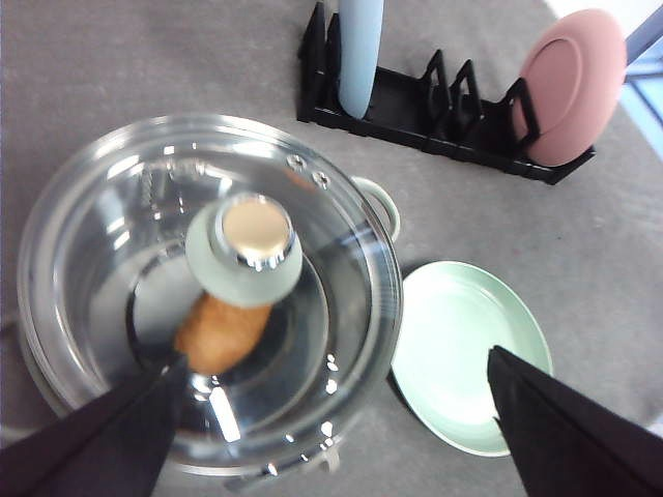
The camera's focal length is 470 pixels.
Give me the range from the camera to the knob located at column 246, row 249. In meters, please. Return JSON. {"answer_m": 0.261}
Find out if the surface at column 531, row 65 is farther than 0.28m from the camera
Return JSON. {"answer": true}
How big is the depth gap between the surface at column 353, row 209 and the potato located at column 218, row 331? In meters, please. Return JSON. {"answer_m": 0.053}
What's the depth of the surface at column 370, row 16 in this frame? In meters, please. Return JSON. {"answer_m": 0.439}
